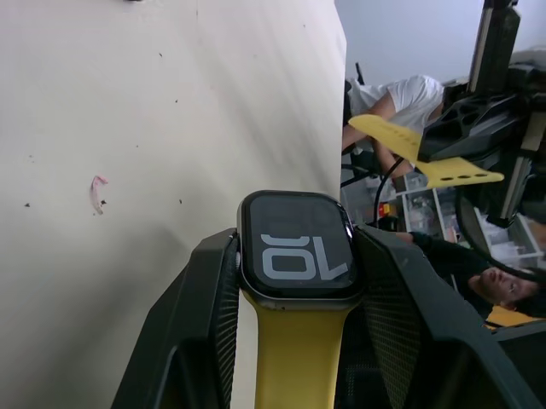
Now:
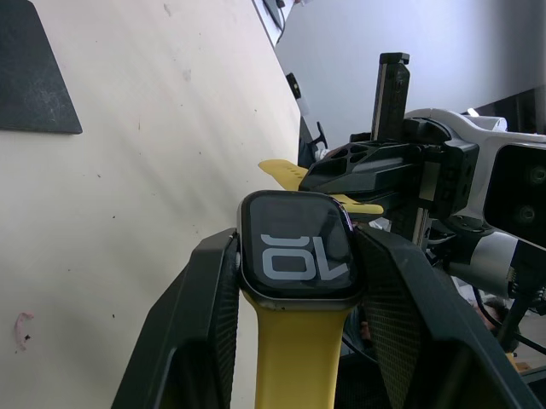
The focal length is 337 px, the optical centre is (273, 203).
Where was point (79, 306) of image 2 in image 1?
[149, 183]
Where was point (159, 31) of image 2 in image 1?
out of view
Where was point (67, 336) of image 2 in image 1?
[139, 211]
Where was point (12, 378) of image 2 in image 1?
[92, 239]
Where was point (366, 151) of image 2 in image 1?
moved
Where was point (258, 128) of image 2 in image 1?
[310, 46]
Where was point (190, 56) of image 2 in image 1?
out of view
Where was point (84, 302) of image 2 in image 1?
[153, 181]
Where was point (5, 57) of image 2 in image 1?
out of view
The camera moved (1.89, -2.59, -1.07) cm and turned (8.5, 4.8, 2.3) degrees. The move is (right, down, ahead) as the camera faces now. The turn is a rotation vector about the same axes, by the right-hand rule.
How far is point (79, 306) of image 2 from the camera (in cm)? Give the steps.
Match in image 1: (149, 183)
Lens distortion: small
Corrected for the turn = (149, 183) rotated by (-8.5, -4.8, -2.3) degrees = (116, 239)
Disparity in y = 239 - 306 = -67 px
Pixels from centre = 239 - 203 = 36 px
Depth = (focal length · move down - pixels from centre · move ahead) / disparity = (337 · (-2.59) - 36 · (-1.07)) / (-67) = (-872.83 - (-38.52)) / (-67) = -834.31 / (-67) = 12.5 cm
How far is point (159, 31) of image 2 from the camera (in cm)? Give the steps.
Match in image 1: out of view, so can't triangulate
Depth ≈ 22.9 cm
